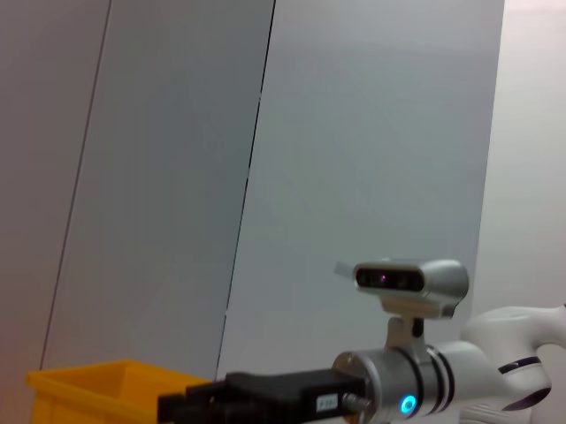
### Where along the depth axis is pixel x=264, y=74, counting from the camera (centimetres)?
101.5 cm.

### Pick the farther one: pixel x=522, y=274 or pixel x=486, y=104.
Pixel x=522, y=274.

### Distance from camera to pixel x=541, y=76: does it exceed 420 cm? (yes/no)
No.

